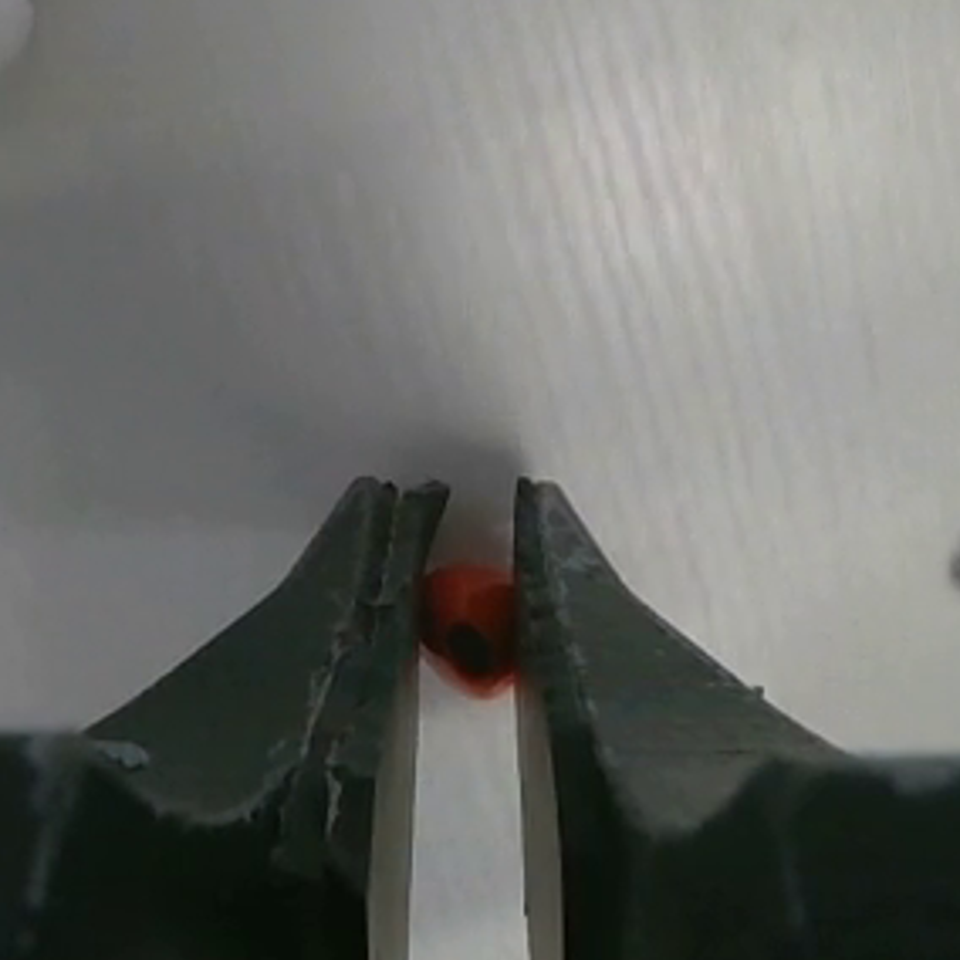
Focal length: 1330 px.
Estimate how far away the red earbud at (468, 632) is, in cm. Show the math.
Real size ~ 1.3 cm
Opposite edges: (468, 566), (468, 691)
Size in pixels = 691 - 566 = 125 px
Depth = focal length * real size / size in pixels = 1330 * 1.3 / 125 = 13.8 cm
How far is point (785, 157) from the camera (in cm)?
14.8
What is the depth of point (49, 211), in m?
0.14
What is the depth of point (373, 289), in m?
0.15
